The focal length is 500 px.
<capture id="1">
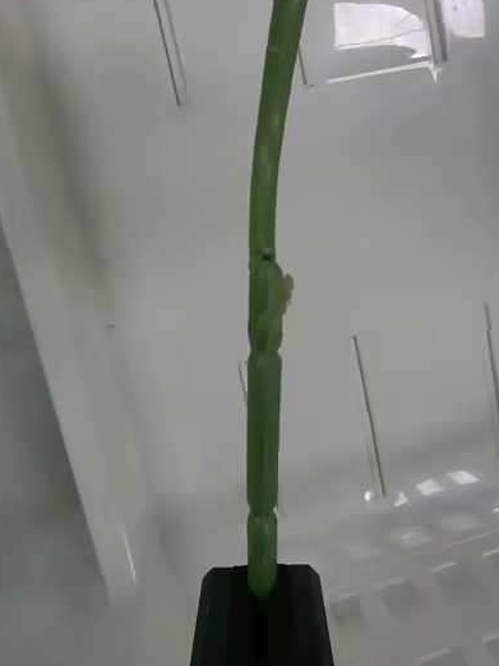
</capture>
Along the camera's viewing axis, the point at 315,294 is 21.8 centimeters out.
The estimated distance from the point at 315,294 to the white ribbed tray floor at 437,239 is 6.0 centimeters.
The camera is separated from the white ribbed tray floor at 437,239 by 22.2 centimeters.
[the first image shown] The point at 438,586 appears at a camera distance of 21.8 centimeters.
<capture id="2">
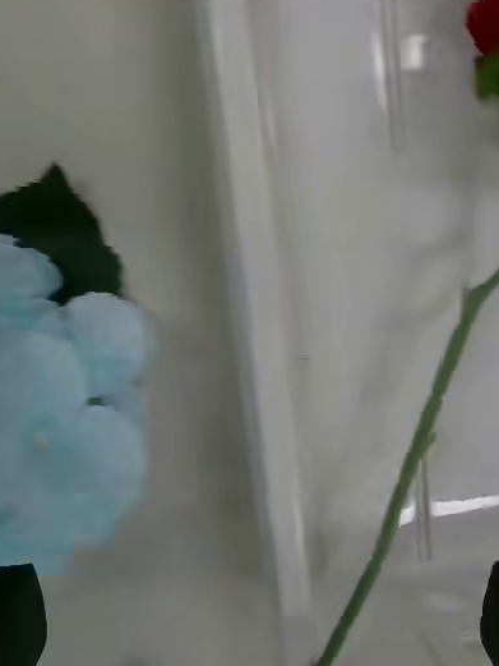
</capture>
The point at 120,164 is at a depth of 20.5 centimeters.
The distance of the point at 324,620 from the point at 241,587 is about 4.2 centimeters.
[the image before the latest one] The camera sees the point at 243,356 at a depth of 21.9 centimeters.
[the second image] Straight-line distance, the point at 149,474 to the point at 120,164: 13.4 centimeters.
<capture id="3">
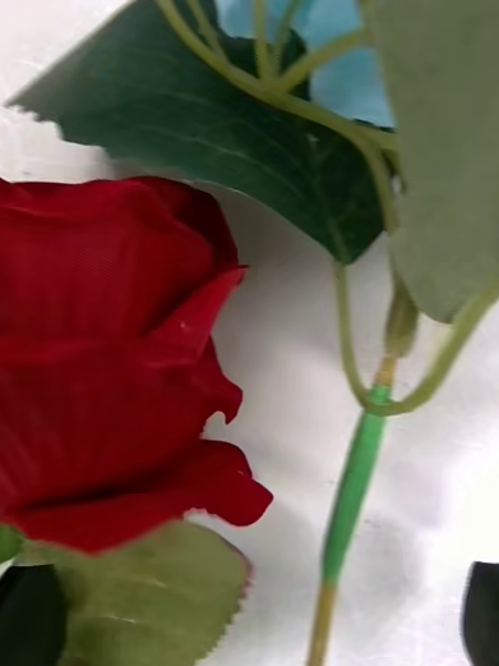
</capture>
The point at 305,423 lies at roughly 12.2 centimeters from the camera.
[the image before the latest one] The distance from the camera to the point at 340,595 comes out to 23.4 centimeters.
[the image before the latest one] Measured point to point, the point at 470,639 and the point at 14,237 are 27.6 centimeters apart.
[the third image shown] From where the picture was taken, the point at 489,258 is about 6.3 centimeters away.
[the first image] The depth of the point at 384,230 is 21.9 centimeters.
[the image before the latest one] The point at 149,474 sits 22.4 centimeters from the camera.
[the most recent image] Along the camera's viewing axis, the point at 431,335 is 11.7 centimeters out.
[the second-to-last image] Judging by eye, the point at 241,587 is 23.6 centimeters from the camera.
